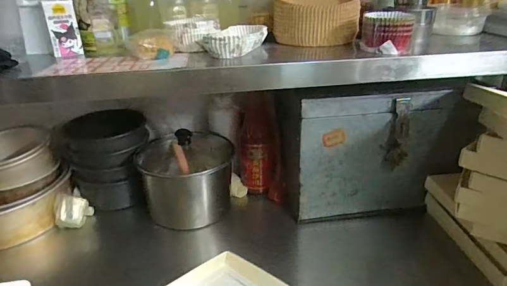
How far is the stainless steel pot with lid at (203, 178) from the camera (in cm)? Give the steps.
Opposite edges: (184, 128), (184, 230)
Physical size ≈ 21.2 cm
Apparent size = 230 - 128 = 102 px
Focal length ≈ 370 px
Depth = focal length × physical size / apparent size = 370 × 21.2 / 102 = 76.9 cm
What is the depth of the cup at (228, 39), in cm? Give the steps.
Opposite edges: (204, 49), (267, 27)
Physical size ≈ 11.1 cm
Apparent size = √((267 - 204)² + (49 - 27)²) = 67 px
Depth = focal length × physical size / apparent size = 370 × 11.1 / 67 = 61.3 cm
